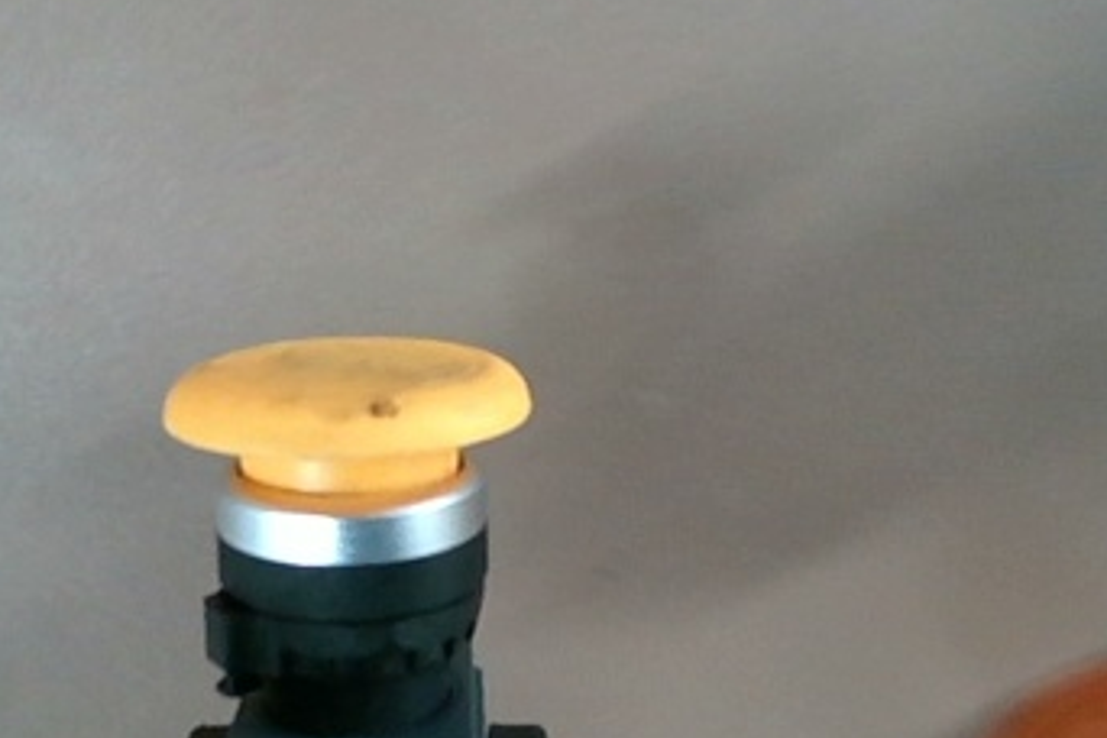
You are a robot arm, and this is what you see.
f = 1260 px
Longest side of the yellow-capped button at [318, 415] — how long? (Unit: meters) 0.039 meters.
